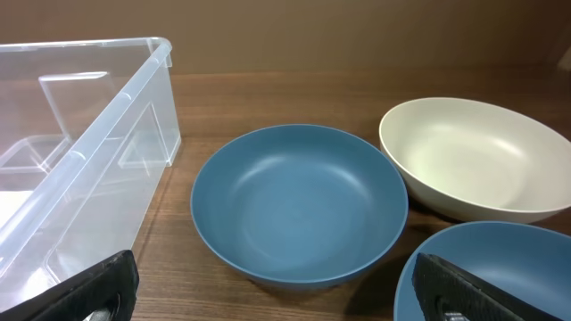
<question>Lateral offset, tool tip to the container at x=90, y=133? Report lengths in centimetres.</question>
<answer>13.5 centimetres to the left</answer>
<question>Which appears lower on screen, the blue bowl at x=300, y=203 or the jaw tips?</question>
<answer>the jaw tips</answer>
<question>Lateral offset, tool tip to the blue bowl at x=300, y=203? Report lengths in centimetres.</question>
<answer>1.7 centimetres to the right</answer>
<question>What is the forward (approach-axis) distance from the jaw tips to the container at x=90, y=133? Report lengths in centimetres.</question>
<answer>11.7 centimetres</answer>
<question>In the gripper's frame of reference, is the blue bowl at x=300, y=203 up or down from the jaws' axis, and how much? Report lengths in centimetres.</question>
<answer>10.2 centimetres down</answer>
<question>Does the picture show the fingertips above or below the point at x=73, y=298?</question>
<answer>above</answer>
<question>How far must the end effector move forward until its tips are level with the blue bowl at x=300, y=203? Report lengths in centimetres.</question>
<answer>19.3 centimetres</answer>
